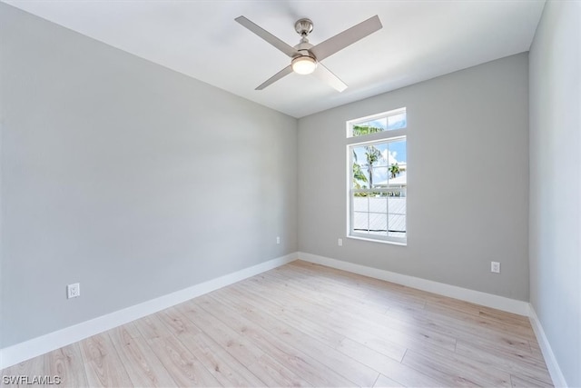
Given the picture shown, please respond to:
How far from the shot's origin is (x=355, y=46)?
2205 mm

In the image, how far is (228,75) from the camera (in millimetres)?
2736

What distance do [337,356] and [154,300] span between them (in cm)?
192

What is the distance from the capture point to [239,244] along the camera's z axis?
10.8ft

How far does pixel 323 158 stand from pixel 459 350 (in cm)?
290

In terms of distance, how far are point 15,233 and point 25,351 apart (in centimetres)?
89

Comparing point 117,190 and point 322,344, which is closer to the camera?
point 322,344

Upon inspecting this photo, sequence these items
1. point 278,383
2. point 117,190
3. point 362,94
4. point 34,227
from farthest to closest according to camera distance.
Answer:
point 362,94 → point 117,190 → point 34,227 → point 278,383

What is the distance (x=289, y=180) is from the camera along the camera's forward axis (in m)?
4.15

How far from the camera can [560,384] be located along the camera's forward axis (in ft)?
4.42

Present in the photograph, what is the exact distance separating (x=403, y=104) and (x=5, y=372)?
4.47 metres

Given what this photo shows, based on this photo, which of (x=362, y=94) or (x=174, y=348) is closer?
(x=174, y=348)

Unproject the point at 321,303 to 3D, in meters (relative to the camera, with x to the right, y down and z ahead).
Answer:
(0.35, 1.22, 2.55)

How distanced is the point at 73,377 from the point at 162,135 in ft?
6.94

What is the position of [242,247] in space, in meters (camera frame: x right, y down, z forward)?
(-0.69, 0.78, 3.33)

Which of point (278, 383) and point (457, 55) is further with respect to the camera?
point (457, 55)

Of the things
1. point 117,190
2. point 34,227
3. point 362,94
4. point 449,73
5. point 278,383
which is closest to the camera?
point 278,383

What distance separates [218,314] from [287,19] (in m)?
2.78

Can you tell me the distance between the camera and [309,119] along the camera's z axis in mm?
4133

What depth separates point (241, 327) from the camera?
6.95ft

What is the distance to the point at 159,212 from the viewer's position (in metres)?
2.49

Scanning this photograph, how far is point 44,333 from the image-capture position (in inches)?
71.0

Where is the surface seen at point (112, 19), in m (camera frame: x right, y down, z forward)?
(-1.45, -1.41, 1.86)
